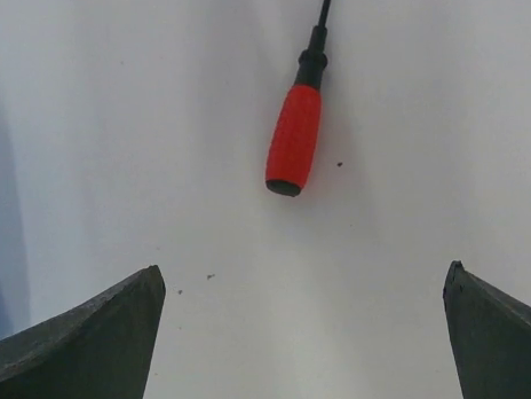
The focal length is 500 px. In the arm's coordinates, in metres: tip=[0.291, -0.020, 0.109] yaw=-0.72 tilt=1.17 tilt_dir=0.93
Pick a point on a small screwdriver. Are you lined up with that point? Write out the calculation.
Small screwdriver: pixel (294, 140)
Where the gripper would land if lowered vertically: (343, 313)
Error right in the image ~ -0.019 m
Error up in the image ~ 0.081 m
Image right, in the arm's axes = (cos(yaw), sin(yaw)) = (cos(-0.72), sin(-0.72)) = (0.752, -0.659)
Image up, in the arm's axes = (-sin(yaw), cos(yaw)) = (0.659, 0.752)
Move = error right * image right + error up * image up = -0.019 * (0.752, -0.659) + 0.081 * (0.659, 0.752) = (0.039, 0.073) m
Goal = tip + move = (0.291, -0.020) + (0.039, 0.073) = (0.330, 0.053) m
Distance to move = sqrt(0.039**2 + 0.073**2) = 0.083 m
Lined up (within 0.02 m)? 0.083 >= 0.02, so no
